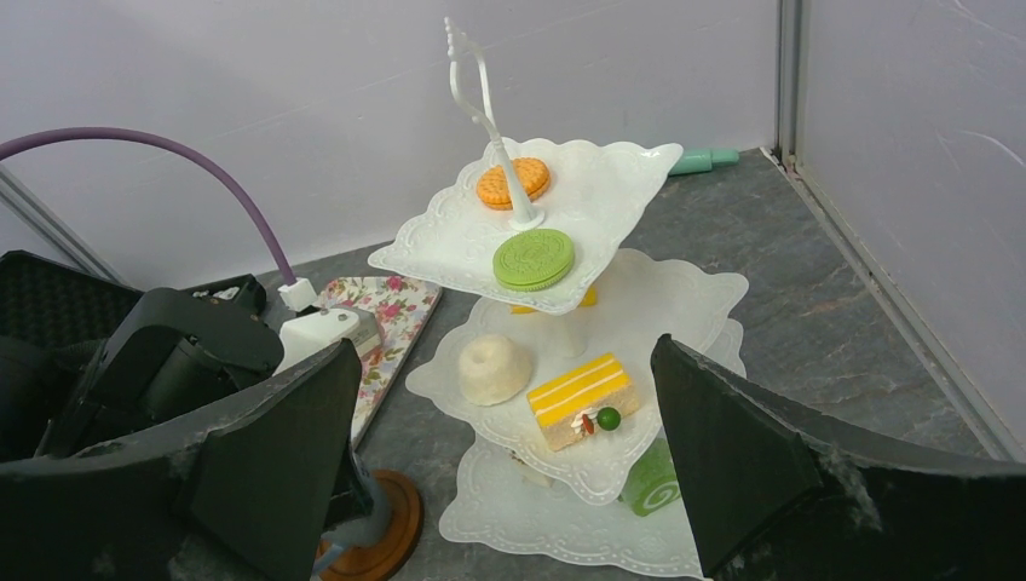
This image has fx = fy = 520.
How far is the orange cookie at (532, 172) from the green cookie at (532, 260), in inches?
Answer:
Approx. 3.3in
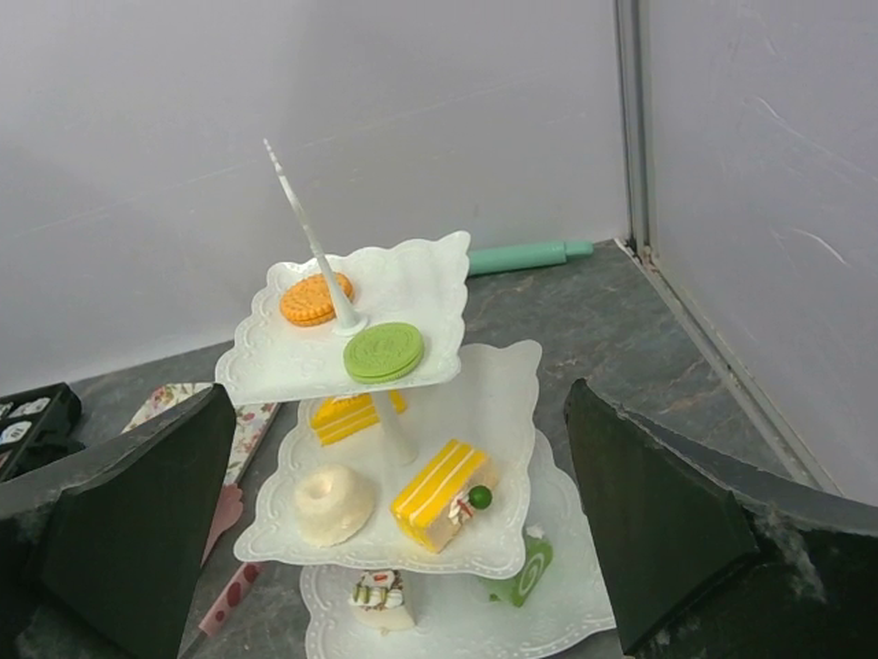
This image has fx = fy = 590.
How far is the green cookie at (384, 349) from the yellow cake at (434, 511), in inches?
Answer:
Approx. 4.2in
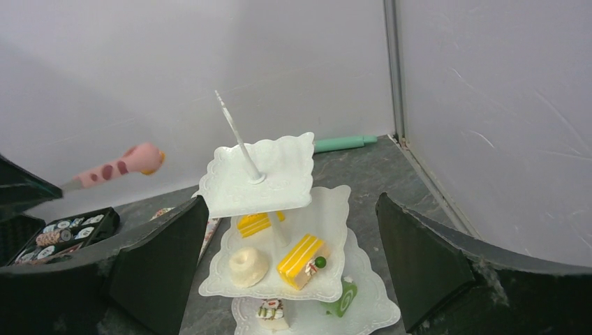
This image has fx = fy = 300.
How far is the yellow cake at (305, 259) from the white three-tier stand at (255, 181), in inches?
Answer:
Approx. 4.5in
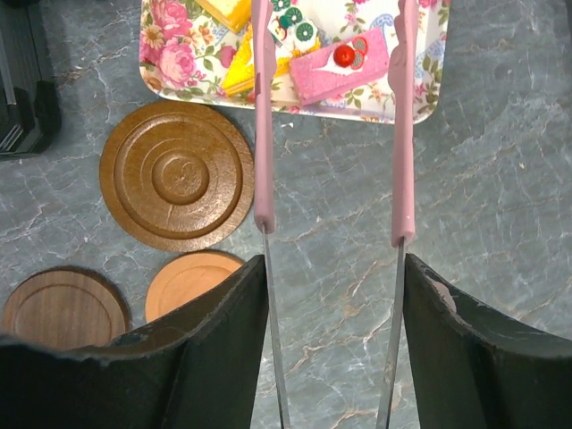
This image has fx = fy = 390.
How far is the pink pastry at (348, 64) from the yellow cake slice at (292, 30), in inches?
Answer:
Approx. 1.6in
